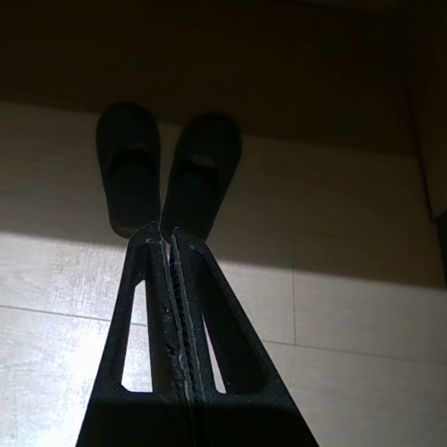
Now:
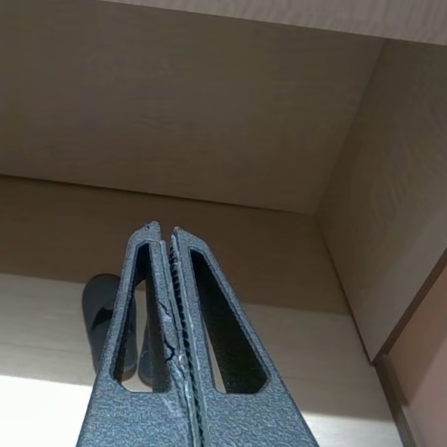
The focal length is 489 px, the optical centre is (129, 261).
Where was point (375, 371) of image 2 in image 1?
[436, 230]
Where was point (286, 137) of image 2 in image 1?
out of view
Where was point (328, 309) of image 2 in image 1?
[392, 151]
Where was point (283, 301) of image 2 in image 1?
[338, 139]
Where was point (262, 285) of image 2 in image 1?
[315, 118]
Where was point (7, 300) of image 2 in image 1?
[8, 137]
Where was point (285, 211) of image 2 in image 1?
[354, 11]
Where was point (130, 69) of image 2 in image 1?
out of view
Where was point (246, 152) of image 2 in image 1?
out of view
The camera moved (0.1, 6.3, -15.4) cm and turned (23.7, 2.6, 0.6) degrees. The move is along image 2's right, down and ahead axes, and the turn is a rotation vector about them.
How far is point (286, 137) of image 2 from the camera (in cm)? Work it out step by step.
Match in image 1: out of view, so can't triangulate
Depth ~ 121.0 cm
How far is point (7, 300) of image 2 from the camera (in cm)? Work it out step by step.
Match in image 1: (8, 137)
Lens distortion: small
With the camera's turn undone = (8, 137) rotated by (-23.7, -2.6, -0.6) degrees = (-14, 344)
Parallax in y = 344 - 300 = 44 px
Pixels from centre = 344 - 261 = 83 px
Depth = (focal length * move down - pixels from centre * move ahead) / parallax = (489 * 6.3 - 83 * (-15.4)) / 44 = (3080.7 - (-1278.2)) / 44 = 4358.9 / 44 = 99.1 cm
